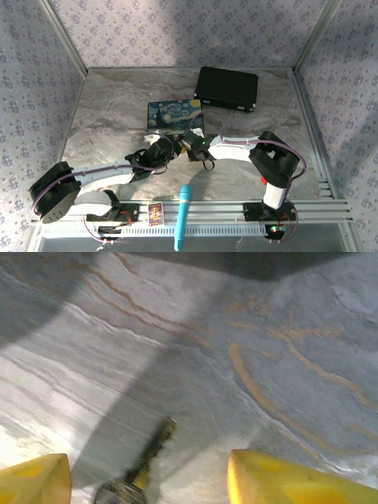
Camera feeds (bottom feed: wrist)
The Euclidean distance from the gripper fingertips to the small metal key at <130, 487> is 0.8 cm.
